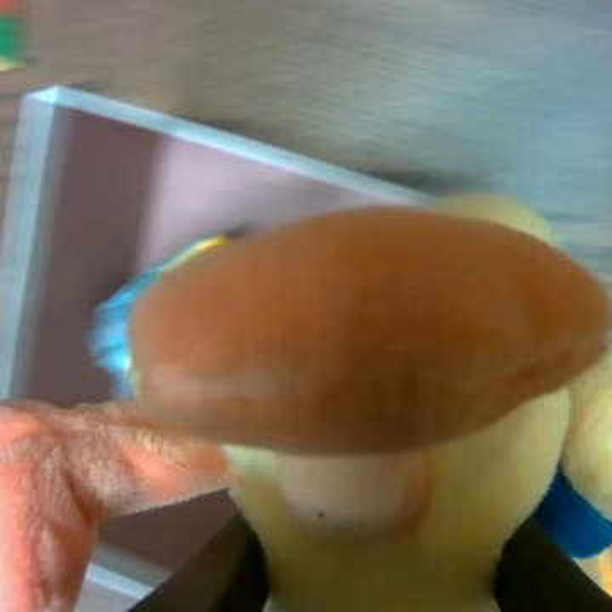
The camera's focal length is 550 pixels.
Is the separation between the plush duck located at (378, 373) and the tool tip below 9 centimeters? Yes
